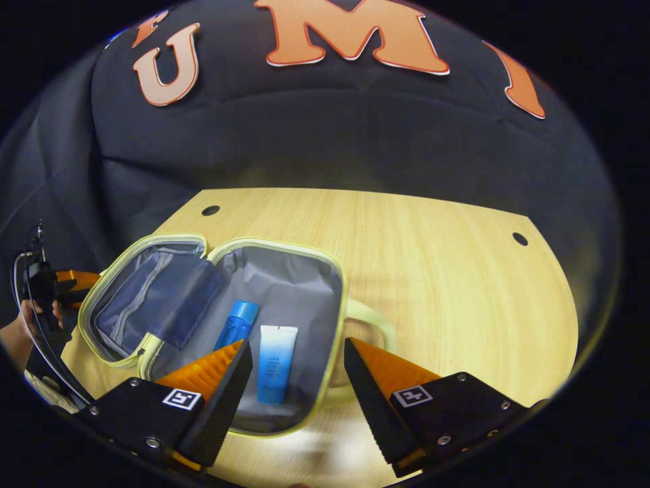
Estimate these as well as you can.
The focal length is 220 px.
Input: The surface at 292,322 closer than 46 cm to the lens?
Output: Yes.
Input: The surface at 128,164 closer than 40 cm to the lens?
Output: No.
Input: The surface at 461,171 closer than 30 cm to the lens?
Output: No.
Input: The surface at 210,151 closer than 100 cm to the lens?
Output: Yes.
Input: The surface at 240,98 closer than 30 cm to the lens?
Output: No.
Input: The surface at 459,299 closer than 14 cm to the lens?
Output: No.
